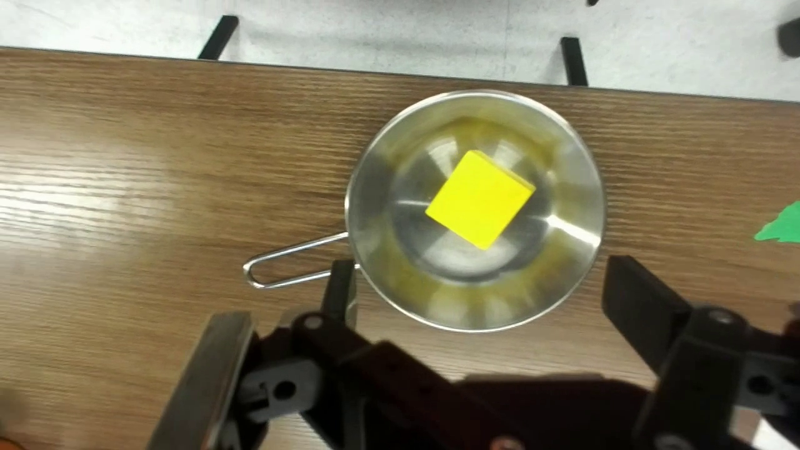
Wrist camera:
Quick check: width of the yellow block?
41 mm

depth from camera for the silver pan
276 mm from the camera.

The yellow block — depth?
Estimated at 239 mm.

